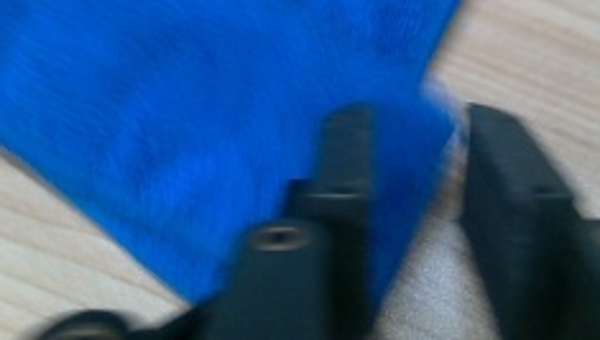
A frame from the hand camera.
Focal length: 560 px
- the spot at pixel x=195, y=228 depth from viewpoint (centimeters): 11.3
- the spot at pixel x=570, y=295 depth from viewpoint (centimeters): 6.9
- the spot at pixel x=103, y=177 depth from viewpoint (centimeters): 12.9
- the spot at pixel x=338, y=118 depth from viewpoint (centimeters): 9.7
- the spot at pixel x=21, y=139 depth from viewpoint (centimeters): 14.6
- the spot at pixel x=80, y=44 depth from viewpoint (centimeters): 16.0
